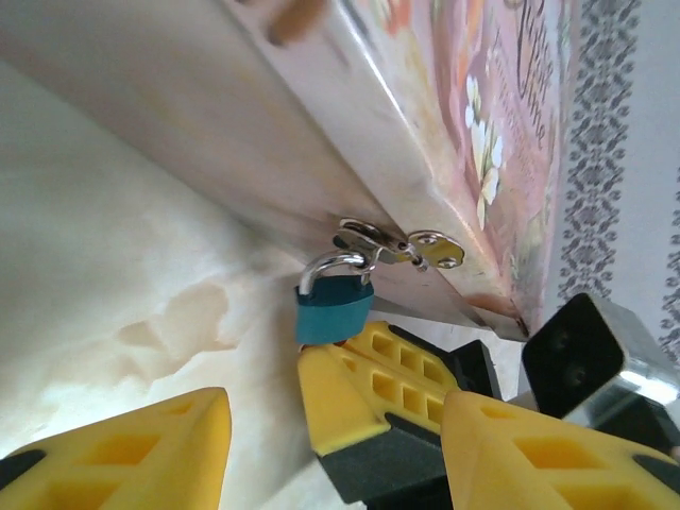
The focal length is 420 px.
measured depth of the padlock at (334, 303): 0.129 m
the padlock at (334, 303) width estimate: 0.024 m
